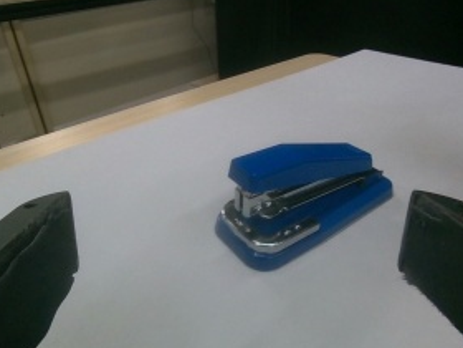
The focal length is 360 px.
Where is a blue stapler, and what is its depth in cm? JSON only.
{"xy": [310, 186], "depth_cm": 24.0}
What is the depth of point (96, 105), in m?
1.50
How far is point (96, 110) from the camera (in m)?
1.51
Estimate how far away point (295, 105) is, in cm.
42.0
